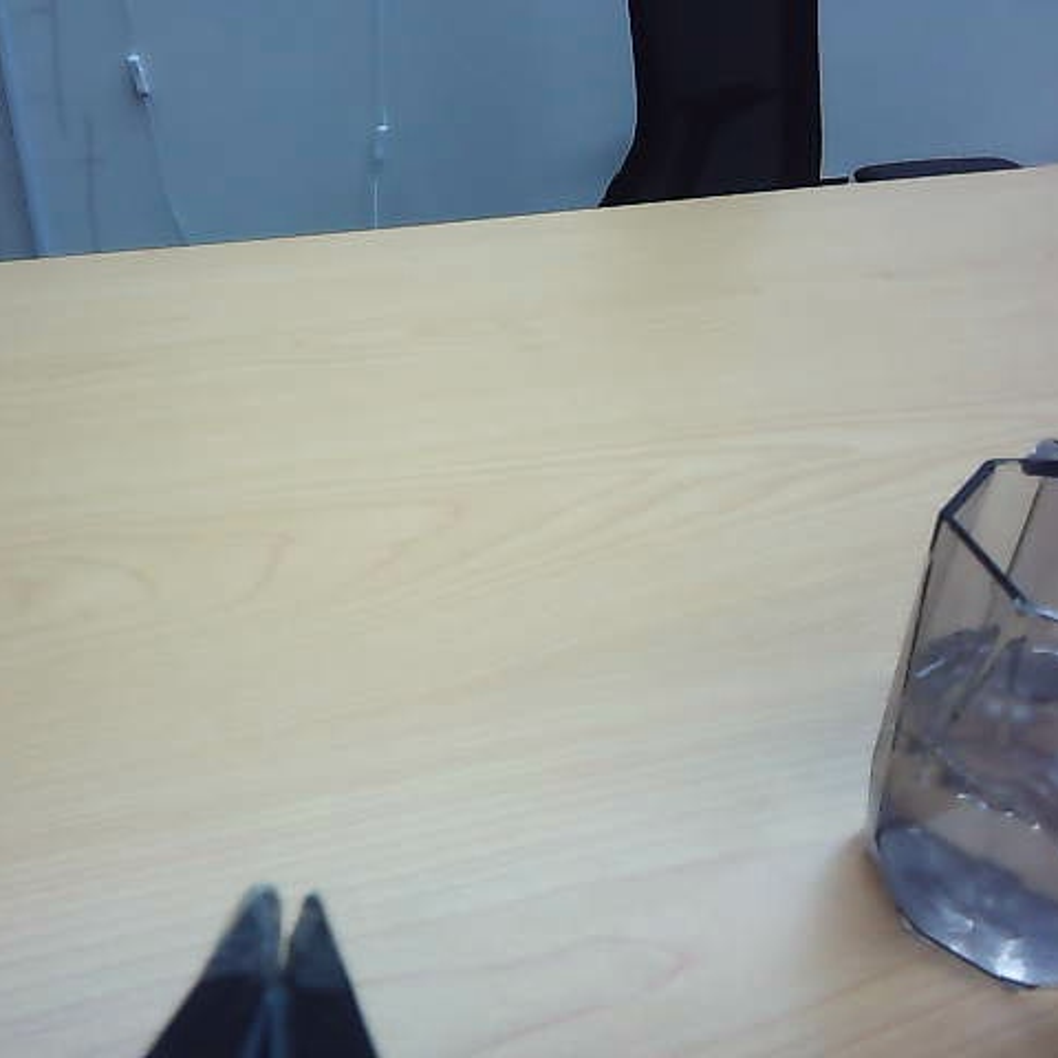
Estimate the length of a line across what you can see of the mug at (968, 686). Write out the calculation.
Real size ≈ 11.5 cm
Opposite edges: (968, 477), (968, 964)
Apparent size = 964 - 477 = 487 px
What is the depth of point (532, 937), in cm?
24.6
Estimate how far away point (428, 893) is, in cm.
25.6
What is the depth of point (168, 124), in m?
1.726
